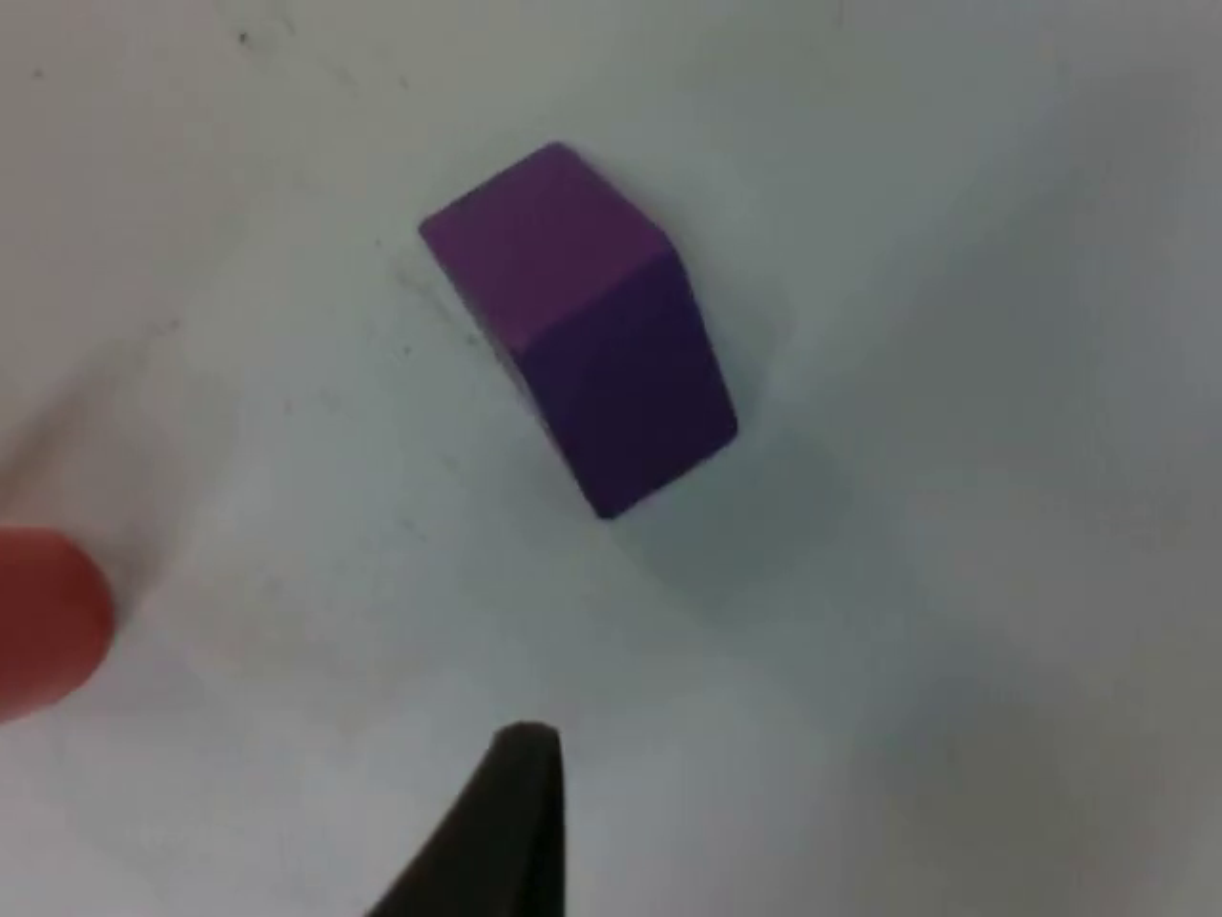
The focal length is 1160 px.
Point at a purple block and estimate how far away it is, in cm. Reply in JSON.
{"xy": [583, 325], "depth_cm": 16.9}
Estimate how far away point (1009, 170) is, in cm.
21.1
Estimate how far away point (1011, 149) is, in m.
0.211
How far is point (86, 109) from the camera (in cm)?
19.4
